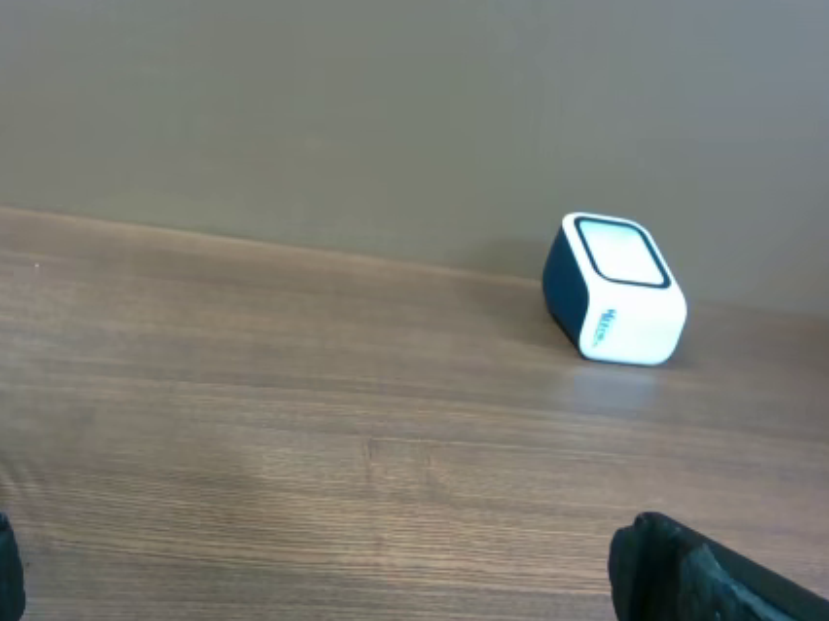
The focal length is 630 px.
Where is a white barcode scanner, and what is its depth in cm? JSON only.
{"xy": [617, 302], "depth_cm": 50.7}
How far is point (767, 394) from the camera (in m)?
0.529
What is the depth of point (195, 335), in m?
0.462
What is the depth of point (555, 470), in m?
0.399
